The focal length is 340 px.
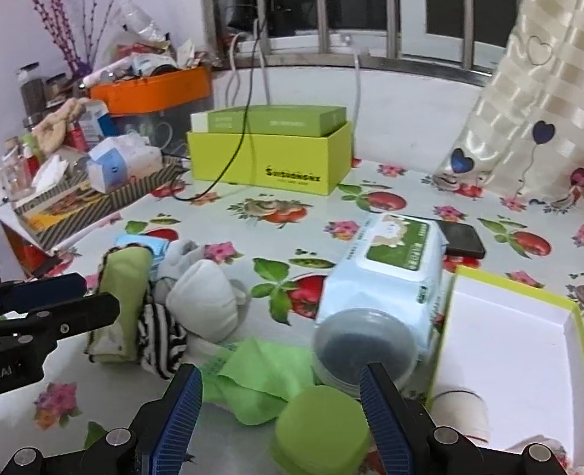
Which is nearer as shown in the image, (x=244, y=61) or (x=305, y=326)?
(x=305, y=326)

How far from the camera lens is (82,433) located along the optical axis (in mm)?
198

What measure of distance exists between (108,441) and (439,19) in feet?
2.456

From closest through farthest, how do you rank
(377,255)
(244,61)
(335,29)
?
(377,255), (335,29), (244,61)

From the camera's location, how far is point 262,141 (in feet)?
1.737

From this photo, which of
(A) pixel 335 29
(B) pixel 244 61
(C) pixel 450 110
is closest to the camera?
(C) pixel 450 110

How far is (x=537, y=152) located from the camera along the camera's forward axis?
440 mm

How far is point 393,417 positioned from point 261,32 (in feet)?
2.509

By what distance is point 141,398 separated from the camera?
0.232 metres

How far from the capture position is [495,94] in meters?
0.458

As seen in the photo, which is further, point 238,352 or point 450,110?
point 450,110

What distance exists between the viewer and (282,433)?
156mm

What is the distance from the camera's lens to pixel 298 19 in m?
0.637

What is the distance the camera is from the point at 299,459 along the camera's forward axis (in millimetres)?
145

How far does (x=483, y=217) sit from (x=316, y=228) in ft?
0.919

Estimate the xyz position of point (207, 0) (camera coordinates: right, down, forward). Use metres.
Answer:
(-0.190, -0.578, 0.644)

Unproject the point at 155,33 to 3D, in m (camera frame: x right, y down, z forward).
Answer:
(-0.312, -0.500, 0.650)

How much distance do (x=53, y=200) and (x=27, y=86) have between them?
1.784 ft

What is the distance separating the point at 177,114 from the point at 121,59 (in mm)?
205

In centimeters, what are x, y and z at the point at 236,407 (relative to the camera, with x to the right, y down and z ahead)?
(-3.8, 11.6, 20.7)

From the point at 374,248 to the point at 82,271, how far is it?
14.53 inches

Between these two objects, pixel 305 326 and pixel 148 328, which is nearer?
pixel 148 328

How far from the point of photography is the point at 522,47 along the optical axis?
0.389 m
